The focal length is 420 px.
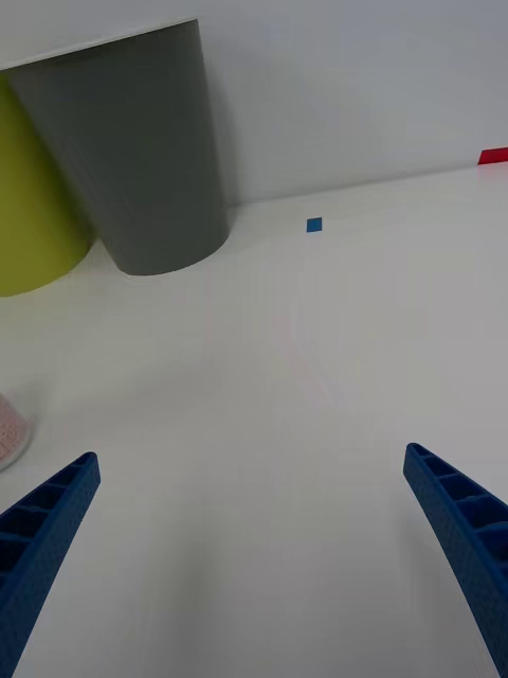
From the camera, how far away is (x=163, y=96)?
1.255 feet

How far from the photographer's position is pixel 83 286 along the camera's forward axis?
20.40 inches

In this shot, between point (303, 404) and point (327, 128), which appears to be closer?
point (303, 404)

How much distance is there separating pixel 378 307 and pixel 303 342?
0.076m

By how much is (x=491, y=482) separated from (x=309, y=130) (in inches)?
19.00

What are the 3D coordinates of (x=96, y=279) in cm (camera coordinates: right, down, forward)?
(-19.3, -8.0, 52.6)

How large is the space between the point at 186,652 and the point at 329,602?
0.071 m

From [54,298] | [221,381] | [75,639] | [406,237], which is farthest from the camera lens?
[54,298]

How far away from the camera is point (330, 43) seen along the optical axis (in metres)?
0.485

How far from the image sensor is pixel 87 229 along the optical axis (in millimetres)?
604

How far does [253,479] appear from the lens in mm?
259

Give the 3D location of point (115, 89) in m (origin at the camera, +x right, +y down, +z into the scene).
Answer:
(-0.117, -0.222, 0.361)

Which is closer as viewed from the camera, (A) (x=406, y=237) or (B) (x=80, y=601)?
(B) (x=80, y=601)

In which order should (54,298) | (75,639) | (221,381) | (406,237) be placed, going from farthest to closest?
(54,298) → (406,237) → (221,381) → (75,639)

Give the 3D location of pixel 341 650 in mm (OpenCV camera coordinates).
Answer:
(41, 137, 182)

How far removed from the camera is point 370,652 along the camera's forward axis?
18.0 centimetres

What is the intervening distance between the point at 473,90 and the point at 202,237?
0.383 m

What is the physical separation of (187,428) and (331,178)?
43.9 centimetres

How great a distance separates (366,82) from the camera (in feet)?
1.668

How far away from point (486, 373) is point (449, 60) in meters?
0.419

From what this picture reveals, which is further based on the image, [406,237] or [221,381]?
[406,237]

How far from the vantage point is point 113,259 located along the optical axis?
52.5 cm

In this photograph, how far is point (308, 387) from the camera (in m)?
0.310
